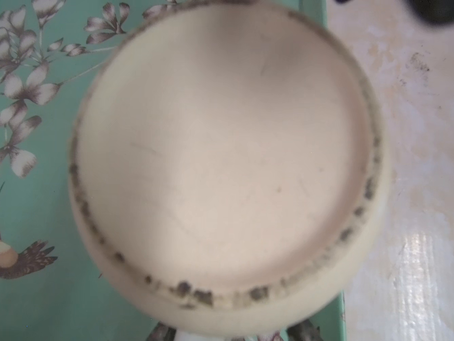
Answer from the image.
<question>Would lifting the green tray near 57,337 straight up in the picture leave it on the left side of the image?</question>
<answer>Yes.</answer>
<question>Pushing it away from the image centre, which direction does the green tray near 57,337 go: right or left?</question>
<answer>Left.</answer>
